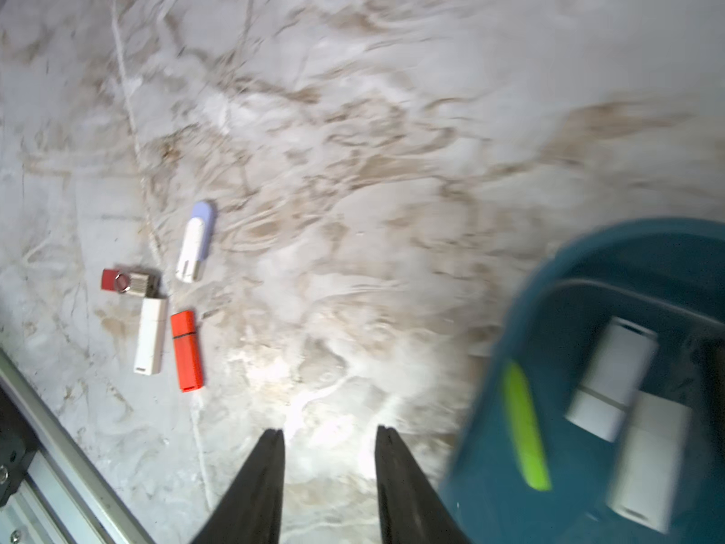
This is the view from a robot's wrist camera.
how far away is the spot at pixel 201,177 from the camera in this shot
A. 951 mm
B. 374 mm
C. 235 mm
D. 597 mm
C
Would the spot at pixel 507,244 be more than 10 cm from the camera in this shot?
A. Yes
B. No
A
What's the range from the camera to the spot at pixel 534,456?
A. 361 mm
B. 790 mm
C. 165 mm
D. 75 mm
C
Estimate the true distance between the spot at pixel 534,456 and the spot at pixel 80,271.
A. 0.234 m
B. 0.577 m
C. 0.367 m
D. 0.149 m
C
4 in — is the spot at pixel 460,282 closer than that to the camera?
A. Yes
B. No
B
